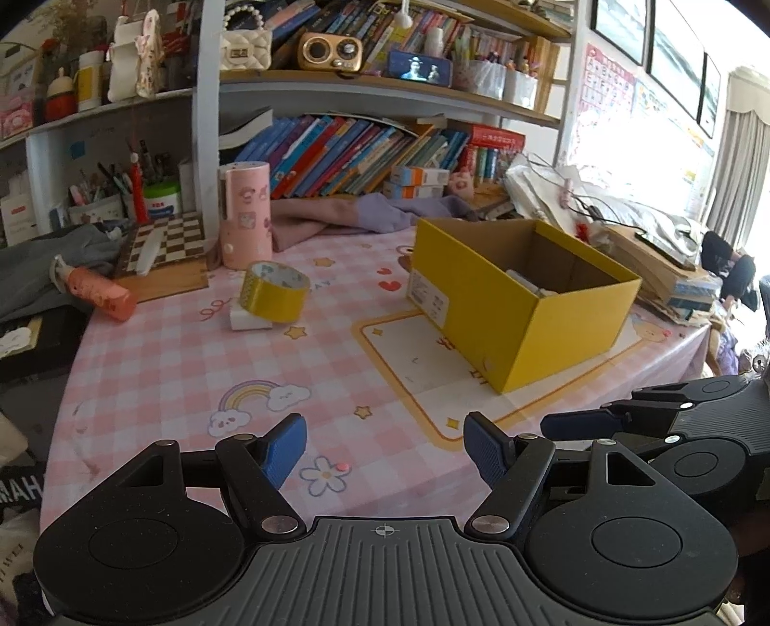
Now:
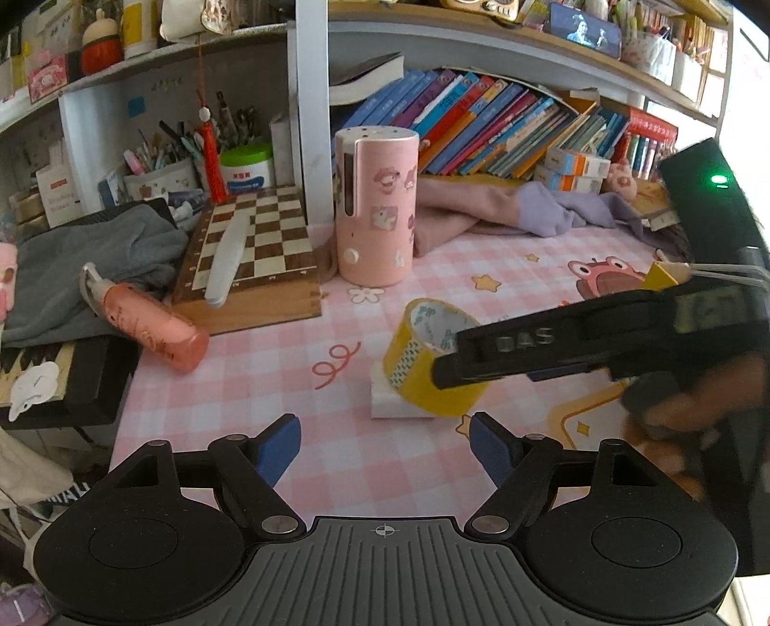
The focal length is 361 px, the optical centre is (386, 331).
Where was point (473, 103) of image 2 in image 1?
[328, 139]
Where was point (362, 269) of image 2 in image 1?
[236, 258]
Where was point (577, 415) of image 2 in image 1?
[374, 326]
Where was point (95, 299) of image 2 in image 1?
[61, 279]
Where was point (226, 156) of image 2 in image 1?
[147, 191]
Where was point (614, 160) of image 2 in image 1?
[456, 170]
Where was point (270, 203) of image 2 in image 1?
[178, 223]
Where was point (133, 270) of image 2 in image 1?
[85, 263]
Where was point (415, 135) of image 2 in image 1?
[267, 165]
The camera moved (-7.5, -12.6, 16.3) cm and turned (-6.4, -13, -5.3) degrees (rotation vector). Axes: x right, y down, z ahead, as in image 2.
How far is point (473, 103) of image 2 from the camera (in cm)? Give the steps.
In image 1: (328, 139)
Lens distortion: too large to triangulate
Depth: about 50.9 cm
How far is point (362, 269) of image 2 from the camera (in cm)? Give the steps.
In image 1: (236, 258)
Lens distortion: too large to triangulate
Depth: about 37.9 cm
